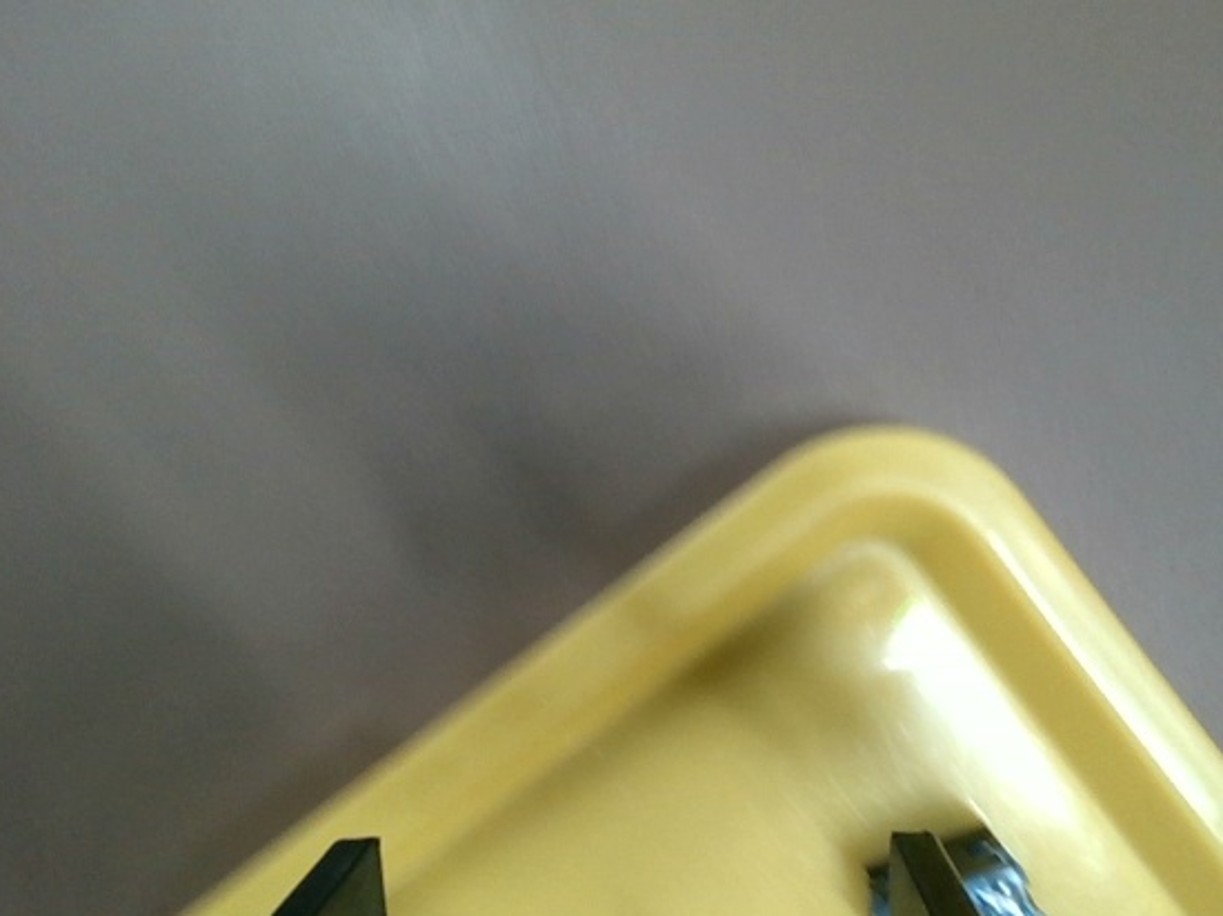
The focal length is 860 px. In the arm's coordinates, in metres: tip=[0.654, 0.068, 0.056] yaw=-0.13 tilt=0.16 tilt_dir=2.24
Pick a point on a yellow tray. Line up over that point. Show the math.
Yellow tray: pixel (648, 759)
Where the gripper would land: (676, 770)
Offset right in the picture: about -0.007 m
Offset up in the picture: about 0.003 m
Picture right, in the arm's axes = (cos(yaw), sin(yaw)) = (cos(-0.13), sin(-0.13)) = (0.992, -0.130)
Picture up, in the arm's axes = (-sin(yaw), cos(yaw)) = (0.130, 0.992)
Move = offset right * picture right + offset up * picture up = -0.007 * (0.992, -0.130) + 0.003 * (0.130, 0.992) = (-0.007, 0.004) m
Goal = tip + move = (0.654, 0.068) + (-0.007, 0.004) = (0.647, 0.072) m
Distance to move = sqrt((-0.007)^2 + 0.004^2) = 0.008 m
Already lined up (within 0.02 m)? 0.008 < 0.02, so yes
